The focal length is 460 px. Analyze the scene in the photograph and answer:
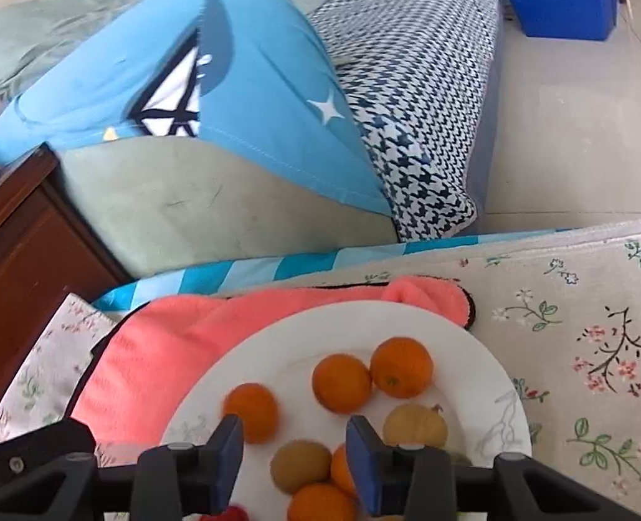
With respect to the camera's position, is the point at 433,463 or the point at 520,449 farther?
the point at 520,449

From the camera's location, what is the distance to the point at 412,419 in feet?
0.640

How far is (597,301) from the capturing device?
23.4cm

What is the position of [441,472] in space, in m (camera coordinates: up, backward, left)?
(-0.040, -0.080, -0.024)

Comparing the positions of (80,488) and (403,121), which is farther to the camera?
(403,121)

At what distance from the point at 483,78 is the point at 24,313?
0.877 meters

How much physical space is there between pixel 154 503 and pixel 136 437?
24.9 cm

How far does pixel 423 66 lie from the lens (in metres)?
0.564

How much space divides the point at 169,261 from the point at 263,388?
279 millimetres

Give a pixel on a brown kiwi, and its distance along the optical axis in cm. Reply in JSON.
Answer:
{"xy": [301, 465], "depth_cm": 19.8}

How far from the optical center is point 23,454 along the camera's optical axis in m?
0.112

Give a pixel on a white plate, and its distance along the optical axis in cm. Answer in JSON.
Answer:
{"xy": [490, 372], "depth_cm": 21.0}

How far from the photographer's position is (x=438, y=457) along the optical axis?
0.088 m

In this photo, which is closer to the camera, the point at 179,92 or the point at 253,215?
the point at 179,92

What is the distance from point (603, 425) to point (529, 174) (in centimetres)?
79.9

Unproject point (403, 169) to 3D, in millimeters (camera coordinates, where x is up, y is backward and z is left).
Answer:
(85, -423, -77)

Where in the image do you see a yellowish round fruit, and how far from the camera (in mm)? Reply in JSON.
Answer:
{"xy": [415, 425], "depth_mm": 192}

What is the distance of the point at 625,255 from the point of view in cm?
24.6

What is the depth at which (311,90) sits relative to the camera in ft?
1.001

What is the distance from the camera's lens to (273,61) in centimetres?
29.1
